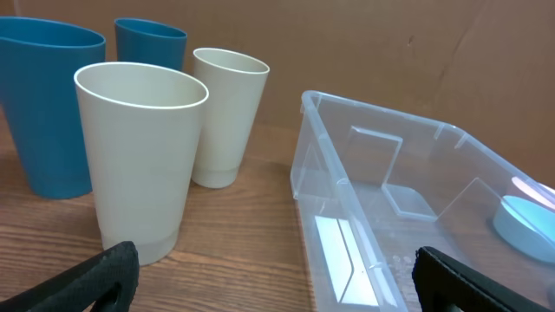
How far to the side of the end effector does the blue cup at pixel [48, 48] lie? It comes to 18.2cm left.
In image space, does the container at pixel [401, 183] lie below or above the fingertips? The container at pixel [401, 183] appears above the fingertips in the shot.
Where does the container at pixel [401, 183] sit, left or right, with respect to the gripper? It's right for the container at pixel [401, 183].
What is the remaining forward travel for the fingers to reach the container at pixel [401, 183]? The container at pixel [401, 183]: 34.9cm.
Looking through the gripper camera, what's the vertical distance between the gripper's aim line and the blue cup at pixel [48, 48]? 5.3cm up in the wrist view.
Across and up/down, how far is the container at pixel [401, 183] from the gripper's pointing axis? It's 21.4cm right and 18.4cm down in the gripper's frame.
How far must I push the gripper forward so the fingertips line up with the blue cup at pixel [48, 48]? It's 16.5cm.
